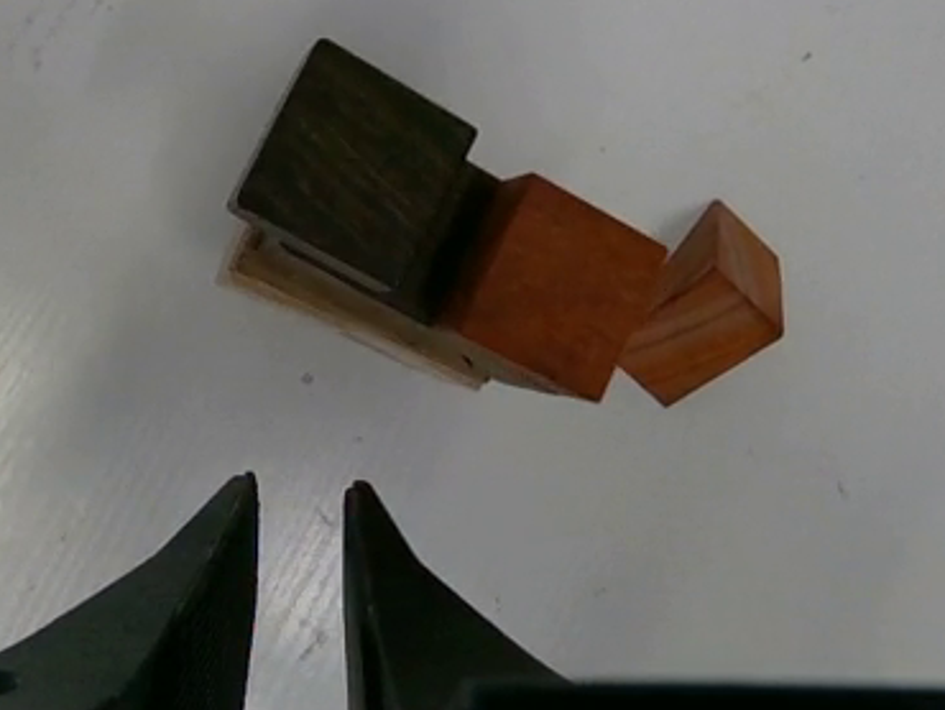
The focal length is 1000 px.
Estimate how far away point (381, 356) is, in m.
0.28
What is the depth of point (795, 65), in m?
0.30
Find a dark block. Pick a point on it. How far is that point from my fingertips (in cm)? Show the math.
Where the fingertips would meet: at (296, 498), depth: about 14.9 cm
Dark block: at (358, 174), depth: about 15.7 cm
Forward = object depth - fingertip depth = 15.7 - 14.9 = 0.8 cm
Right of the fingertips: about 0.9 cm
Down from the fingertips: about -5.0 cm
Total distance = sqrt(forward^2 + right^2 + down^2) = sqrt(0.8^2 + 0.9^2 + (-5.0)^2) = 5.1 cm
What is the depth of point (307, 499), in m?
0.28
